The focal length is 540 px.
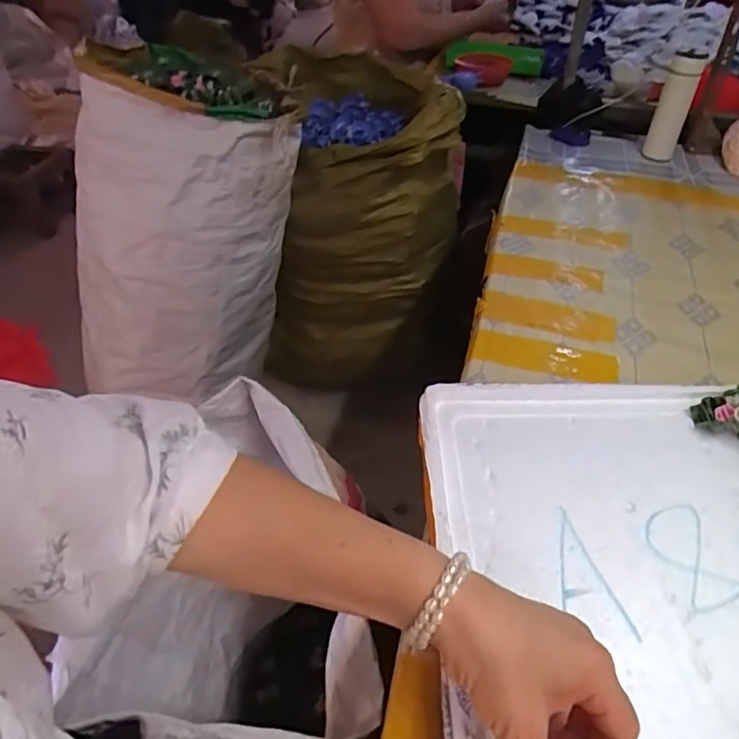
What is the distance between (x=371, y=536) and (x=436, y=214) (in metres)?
0.891

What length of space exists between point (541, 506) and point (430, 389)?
0.146 metres

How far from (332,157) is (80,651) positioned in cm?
79.9

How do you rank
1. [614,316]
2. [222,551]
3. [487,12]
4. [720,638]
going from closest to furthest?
[222,551] < [720,638] < [614,316] < [487,12]

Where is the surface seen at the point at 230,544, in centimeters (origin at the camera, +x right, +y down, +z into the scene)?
(-7.8, 9.8, 31.9)

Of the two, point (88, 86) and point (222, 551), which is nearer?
point (222, 551)

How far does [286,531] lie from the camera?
0.314 metres

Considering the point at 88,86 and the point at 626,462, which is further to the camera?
the point at 88,86

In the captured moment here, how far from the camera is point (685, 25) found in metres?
1.453

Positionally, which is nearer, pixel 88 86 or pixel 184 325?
pixel 88 86

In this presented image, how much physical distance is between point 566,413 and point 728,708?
9.70 inches

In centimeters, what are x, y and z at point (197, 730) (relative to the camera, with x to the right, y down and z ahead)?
(-12.8, 27.1, 43.4)

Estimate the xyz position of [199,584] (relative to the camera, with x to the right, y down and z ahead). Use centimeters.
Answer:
(-20.8, 26.4, 70.3)

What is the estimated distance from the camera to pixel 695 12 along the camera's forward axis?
1428mm

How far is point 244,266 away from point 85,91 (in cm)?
31.9

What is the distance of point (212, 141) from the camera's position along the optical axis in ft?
2.503

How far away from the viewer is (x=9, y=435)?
0.244 meters

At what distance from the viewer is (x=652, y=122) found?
0.999 meters

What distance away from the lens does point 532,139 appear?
1.116 metres

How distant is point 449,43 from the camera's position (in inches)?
56.60

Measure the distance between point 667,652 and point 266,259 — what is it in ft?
2.561

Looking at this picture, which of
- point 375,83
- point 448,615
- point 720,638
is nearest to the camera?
point 448,615

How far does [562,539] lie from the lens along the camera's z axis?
1.384 feet
